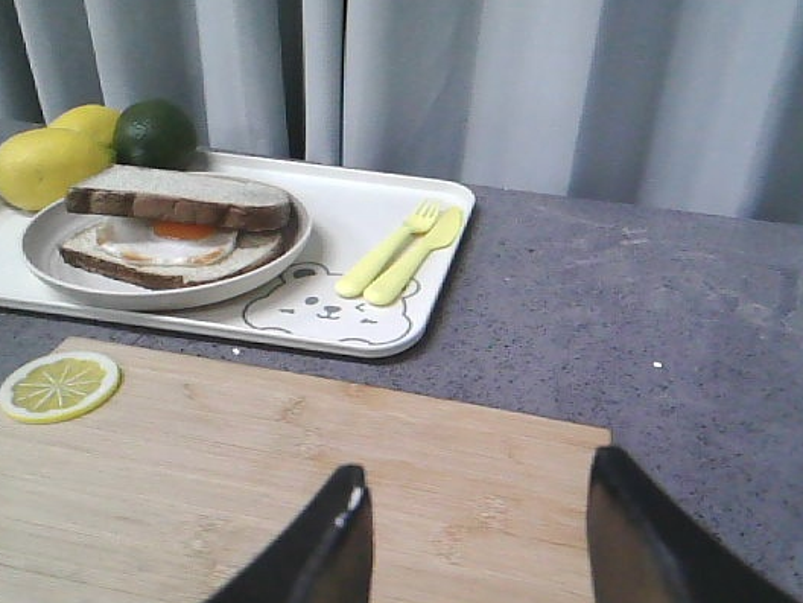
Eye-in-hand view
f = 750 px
gap between jaw tips and the tray at (x=298, y=312)?
[A] 97.8 cm [B] 41.3 cm [C] 63.5 cm
=> B
gap between jaw tips and the wooden board at (x=133, y=506)?
[A] 59.0 cm [B] 121.2 cm [C] 28.7 cm [D] 248.8 cm
=> C
